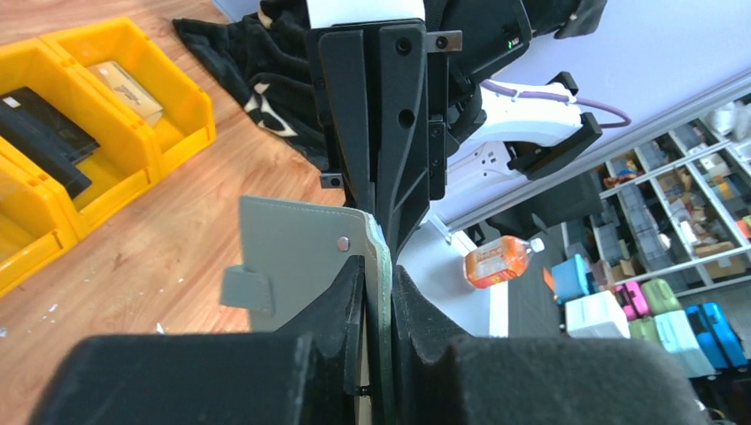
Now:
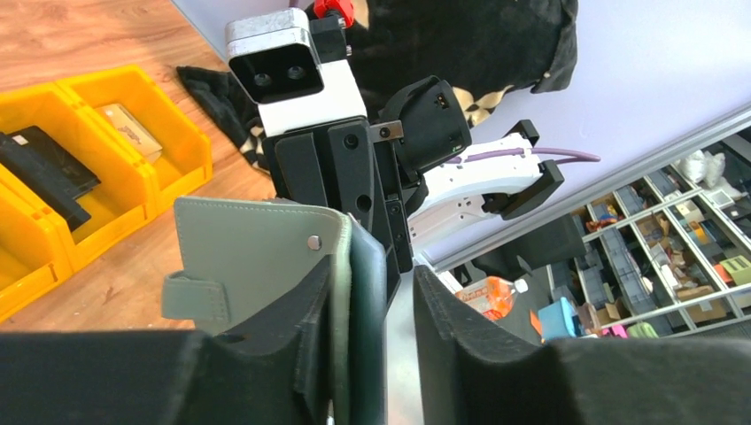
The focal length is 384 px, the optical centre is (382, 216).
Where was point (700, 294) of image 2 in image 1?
[720, 250]
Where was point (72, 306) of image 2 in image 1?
[81, 273]
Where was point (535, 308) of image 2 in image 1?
[548, 266]
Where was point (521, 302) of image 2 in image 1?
[535, 260]
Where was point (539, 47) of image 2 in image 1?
out of view
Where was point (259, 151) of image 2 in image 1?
[265, 110]
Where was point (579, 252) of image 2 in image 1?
[595, 209]
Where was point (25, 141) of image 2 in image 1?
[16, 103]
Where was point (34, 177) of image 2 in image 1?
[30, 142]
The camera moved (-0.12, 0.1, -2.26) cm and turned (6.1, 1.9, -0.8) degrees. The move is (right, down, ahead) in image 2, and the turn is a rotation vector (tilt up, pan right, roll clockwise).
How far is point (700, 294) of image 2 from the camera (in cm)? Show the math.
Same point in image 1: (720, 250)
Lens distortion: small
Without the rotation = (720, 250) rotated by (-6.1, -1.9, 0.8) degrees = (702, 295)
Parallax in x = 702 - 700 = 2 px, too small to triangulate
Depth ≈ 392.4 cm
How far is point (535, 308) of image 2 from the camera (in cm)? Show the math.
Same point in image 1: (548, 266)
Lens distortion: small
Without the rotation = (548, 266) rotated by (-6.1, -1.9, 0.8) degrees = (535, 310)
Parallax in y = 310 - 308 = 2 px, too small to triangulate
Depth ≈ 428.2 cm
